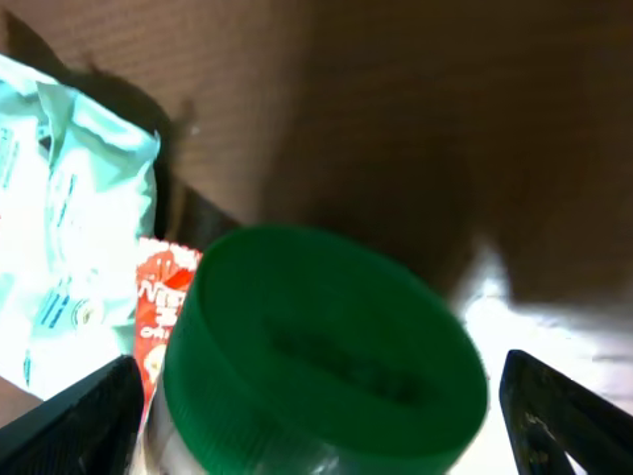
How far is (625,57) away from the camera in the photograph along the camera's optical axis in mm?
86

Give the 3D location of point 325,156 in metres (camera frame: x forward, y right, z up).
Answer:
(0.118, 0.002, 0.022)

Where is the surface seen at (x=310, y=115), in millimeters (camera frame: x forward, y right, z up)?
(116, -2, 33)

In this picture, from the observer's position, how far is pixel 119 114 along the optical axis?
0.142m

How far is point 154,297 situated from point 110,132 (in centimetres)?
5.3

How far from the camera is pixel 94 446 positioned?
0.077m

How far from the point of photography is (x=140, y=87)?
13.5cm

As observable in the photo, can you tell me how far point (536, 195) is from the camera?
3.97 inches

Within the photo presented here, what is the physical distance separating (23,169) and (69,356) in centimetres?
6.5

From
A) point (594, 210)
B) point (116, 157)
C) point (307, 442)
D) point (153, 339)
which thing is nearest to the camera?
point (307, 442)

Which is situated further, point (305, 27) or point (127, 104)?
point (127, 104)

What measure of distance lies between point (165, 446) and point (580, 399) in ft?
0.233

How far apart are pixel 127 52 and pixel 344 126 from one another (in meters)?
0.075

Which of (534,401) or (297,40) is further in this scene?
(297,40)

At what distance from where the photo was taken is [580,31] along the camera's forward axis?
0.087 m

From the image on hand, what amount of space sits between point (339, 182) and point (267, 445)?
72 mm

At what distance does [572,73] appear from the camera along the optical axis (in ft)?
0.296

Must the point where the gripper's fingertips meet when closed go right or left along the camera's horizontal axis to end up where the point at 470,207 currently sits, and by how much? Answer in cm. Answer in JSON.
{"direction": "right", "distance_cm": 3.9}

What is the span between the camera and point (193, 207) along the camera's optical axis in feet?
0.466

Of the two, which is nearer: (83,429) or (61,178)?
(83,429)

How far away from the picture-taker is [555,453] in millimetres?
63

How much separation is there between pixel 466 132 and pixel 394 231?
3.1 centimetres

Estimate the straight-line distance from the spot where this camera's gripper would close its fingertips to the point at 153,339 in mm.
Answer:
75

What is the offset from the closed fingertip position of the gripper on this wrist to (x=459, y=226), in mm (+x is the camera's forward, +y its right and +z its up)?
(15, 37, 37)

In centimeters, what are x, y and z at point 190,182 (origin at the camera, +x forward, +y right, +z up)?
(13.9, -4.1, 1.8)

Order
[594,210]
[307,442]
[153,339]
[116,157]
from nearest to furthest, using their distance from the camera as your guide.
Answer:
[307,442], [594,210], [116,157], [153,339]

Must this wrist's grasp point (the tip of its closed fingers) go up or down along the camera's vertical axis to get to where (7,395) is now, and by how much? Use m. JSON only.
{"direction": "down", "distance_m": 0.055}
